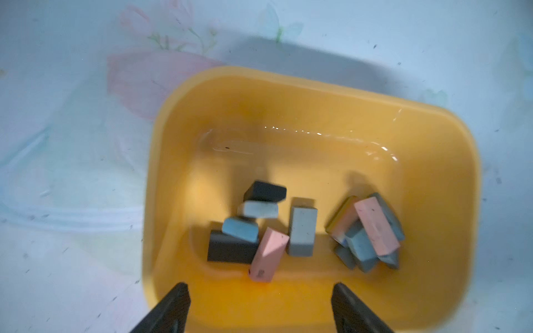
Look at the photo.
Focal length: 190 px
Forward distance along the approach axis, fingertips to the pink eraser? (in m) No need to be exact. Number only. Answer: 0.05
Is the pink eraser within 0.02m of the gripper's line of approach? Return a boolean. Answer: False
